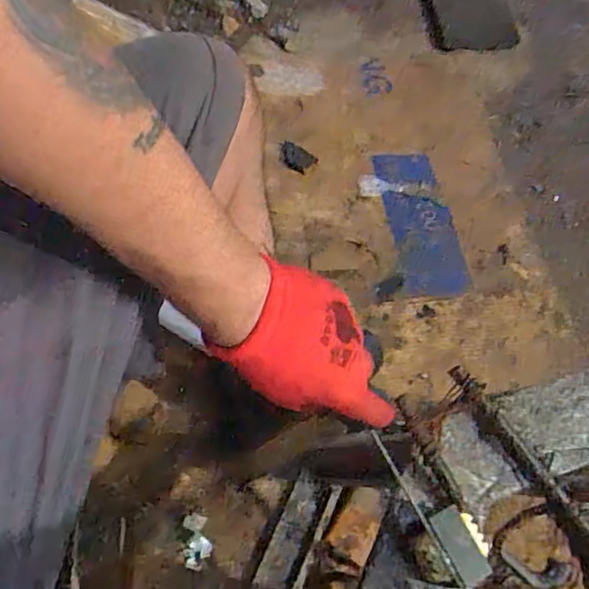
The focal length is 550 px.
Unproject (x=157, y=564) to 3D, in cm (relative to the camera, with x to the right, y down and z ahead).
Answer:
(-17.3, 34.0, 69.6)

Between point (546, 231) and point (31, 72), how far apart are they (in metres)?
1.027

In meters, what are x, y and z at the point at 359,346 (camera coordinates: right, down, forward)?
(0.043, 0.035, 0.371)

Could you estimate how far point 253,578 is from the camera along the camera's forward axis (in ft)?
2.287

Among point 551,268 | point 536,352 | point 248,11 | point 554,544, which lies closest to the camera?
point 554,544

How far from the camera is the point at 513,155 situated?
1074 mm

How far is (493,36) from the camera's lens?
116.7 centimetres

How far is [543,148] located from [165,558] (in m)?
0.955

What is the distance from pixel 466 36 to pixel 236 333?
3.533ft

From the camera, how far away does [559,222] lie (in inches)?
41.98

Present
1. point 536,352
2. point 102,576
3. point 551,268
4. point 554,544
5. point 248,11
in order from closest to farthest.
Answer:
point 554,544 < point 102,576 < point 536,352 < point 551,268 < point 248,11

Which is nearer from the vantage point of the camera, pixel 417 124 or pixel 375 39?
pixel 417 124

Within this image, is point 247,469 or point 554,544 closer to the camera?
point 554,544

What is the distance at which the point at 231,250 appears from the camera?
1.088 feet

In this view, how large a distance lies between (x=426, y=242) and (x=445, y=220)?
0.191 ft

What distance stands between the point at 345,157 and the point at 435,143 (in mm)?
181

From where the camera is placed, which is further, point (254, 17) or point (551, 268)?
point (254, 17)

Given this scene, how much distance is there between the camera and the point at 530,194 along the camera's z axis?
3.538ft

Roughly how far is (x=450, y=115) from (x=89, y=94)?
3.088 feet

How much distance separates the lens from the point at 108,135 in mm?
258

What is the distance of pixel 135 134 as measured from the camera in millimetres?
270

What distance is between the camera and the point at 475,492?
1.431ft

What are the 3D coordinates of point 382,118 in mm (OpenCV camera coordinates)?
(167, -335, 1054)
